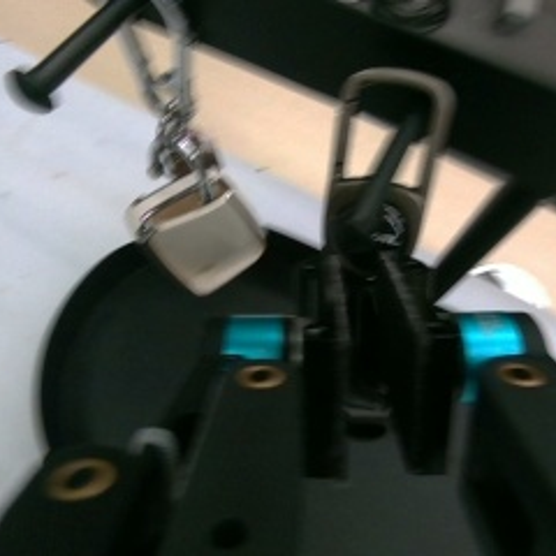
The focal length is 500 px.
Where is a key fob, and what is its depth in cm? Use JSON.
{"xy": [202, 235], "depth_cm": 16.1}
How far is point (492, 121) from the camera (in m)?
0.108
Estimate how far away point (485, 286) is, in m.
0.288
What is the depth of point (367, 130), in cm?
33.6
